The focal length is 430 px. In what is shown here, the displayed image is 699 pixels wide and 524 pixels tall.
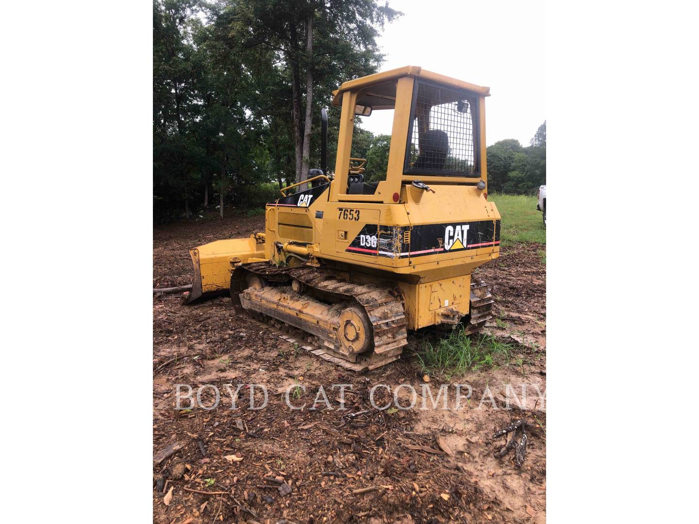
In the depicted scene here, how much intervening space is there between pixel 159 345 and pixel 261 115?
16118 mm

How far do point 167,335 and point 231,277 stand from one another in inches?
51.7

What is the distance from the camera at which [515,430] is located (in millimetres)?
3354

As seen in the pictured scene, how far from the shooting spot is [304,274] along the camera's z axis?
503 centimetres

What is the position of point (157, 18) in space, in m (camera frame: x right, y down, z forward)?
(-7.08, -8.98, 15.76)

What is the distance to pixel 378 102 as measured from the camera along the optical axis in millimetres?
4918

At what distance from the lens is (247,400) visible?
3805 mm

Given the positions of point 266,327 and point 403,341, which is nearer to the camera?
point 403,341

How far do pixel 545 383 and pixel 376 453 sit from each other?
2.00 meters

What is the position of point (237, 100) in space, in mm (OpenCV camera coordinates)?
(-4724, -6815, 18031)

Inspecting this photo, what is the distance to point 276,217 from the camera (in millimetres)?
5996

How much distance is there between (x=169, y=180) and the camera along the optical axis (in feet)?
54.9

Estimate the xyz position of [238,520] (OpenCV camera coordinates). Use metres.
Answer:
(-0.65, 1.51, 2.49)

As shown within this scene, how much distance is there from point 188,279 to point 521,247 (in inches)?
324

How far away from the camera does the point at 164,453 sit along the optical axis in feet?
9.97

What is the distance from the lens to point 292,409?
3.67m

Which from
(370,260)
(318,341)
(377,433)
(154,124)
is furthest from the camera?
(154,124)

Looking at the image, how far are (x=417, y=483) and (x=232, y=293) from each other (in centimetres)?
438

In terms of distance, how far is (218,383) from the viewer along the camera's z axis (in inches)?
163

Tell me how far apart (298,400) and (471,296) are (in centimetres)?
232

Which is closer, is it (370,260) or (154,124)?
(370,260)

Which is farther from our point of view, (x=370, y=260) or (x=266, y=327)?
(x=266, y=327)

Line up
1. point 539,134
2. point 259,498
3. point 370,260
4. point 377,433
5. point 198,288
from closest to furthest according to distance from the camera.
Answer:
point 259,498
point 377,433
point 370,260
point 198,288
point 539,134
